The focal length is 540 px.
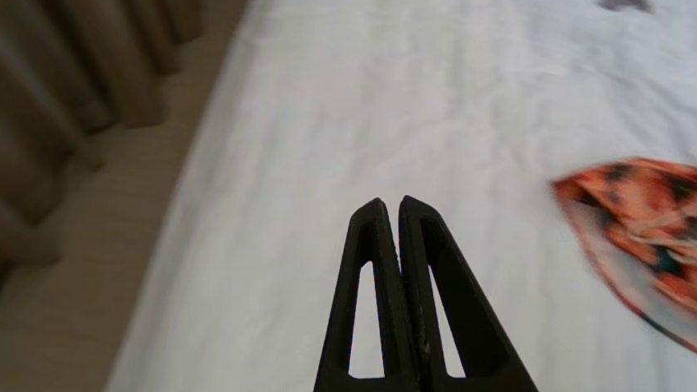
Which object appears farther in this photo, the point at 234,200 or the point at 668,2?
the point at 668,2

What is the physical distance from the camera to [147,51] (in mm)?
1633

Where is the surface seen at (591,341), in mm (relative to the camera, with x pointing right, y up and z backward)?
(273, -164, -589)

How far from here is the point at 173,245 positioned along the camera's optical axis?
66.9cm

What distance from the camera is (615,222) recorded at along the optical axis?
2.169 ft

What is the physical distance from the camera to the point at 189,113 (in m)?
1.662

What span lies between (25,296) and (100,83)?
62.2cm

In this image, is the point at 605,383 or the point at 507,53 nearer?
the point at 605,383

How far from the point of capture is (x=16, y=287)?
4.434 ft

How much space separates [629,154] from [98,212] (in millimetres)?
1305

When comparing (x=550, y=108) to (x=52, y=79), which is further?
(x=52, y=79)

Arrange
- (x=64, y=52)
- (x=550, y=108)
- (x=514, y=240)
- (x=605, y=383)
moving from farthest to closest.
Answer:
(x=64, y=52) > (x=550, y=108) > (x=514, y=240) > (x=605, y=383)

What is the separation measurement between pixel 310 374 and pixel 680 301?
0.431m

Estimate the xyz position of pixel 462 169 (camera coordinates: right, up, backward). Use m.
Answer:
(0.153, 0.036, -0.727)

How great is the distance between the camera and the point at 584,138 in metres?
0.747

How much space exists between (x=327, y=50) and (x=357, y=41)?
0.050 meters

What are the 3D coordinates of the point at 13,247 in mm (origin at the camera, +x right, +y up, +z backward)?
(-841, -129, -1319)

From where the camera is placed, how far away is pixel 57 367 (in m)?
1.208

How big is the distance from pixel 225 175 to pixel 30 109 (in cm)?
92.3

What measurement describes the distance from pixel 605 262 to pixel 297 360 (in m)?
0.388

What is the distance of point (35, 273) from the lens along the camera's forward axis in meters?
1.371

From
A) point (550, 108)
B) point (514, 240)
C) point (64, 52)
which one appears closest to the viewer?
point (514, 240)

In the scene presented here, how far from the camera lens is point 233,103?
2.648ft
